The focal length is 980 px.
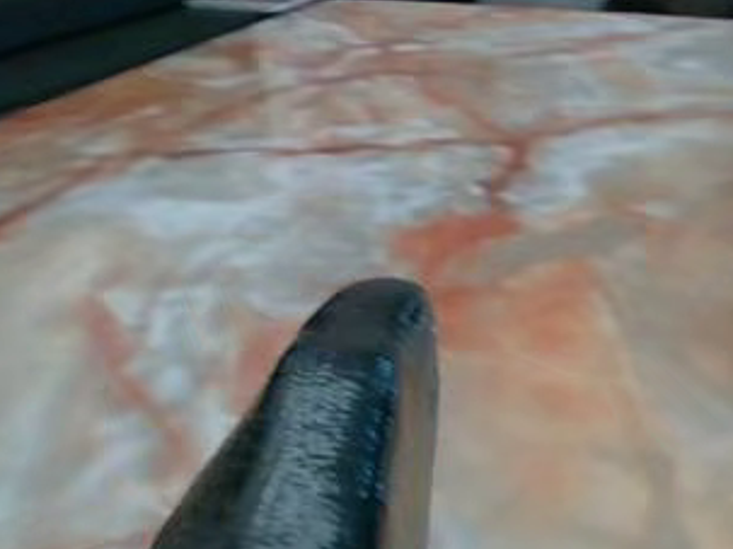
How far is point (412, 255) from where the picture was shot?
1.353ft

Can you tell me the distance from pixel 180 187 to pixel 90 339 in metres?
0.147

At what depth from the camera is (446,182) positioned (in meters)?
0.478

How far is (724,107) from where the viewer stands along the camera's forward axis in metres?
0.532

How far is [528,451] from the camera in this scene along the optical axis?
0.288 m

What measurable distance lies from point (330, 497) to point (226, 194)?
0.443 meters

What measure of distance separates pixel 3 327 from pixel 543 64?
0.385 metres

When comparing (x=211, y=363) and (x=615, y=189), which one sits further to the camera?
(x=615, y=189)

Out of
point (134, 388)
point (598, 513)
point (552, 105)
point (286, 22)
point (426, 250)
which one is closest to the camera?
point (598, 513)

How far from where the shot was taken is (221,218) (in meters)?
0.469

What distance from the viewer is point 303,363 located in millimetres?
74

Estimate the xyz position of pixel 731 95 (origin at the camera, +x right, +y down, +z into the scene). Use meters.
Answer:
(0.208, -0.103, 0.551)

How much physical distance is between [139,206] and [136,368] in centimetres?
15.3

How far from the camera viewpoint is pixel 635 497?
0.263 metres

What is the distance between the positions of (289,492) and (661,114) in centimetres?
51.1

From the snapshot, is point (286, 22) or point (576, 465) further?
point (286, 22)

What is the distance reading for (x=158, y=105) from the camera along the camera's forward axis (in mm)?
648

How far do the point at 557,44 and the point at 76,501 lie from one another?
19.56 inches

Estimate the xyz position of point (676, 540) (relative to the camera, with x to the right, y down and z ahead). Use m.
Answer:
(0.082, 0.070, 0.247)

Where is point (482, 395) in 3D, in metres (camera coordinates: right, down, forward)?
(0.038, 0.040, 0.316)

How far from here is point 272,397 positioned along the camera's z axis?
70 mm

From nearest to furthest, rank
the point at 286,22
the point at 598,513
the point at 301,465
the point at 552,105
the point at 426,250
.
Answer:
the point at 301,465 → the point at 598,513 → the point at 426,250 → the point at 552,105 → the point at 286,22

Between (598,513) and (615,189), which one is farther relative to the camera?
(615,189)
